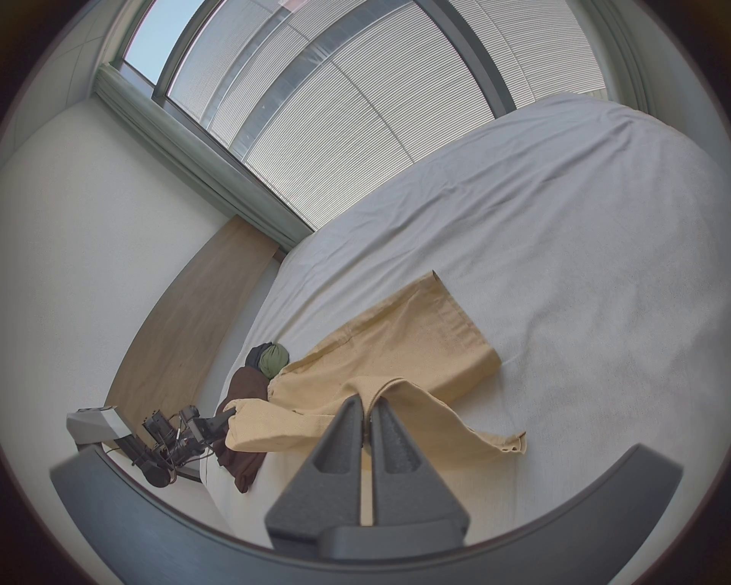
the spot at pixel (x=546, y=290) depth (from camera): 20.3cm
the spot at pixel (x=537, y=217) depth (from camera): 26.5cm
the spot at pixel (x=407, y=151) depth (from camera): 94.5cm
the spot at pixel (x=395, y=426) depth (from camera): 6.7cm
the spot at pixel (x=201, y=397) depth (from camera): 69.3cm
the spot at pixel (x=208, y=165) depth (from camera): 86.6cm
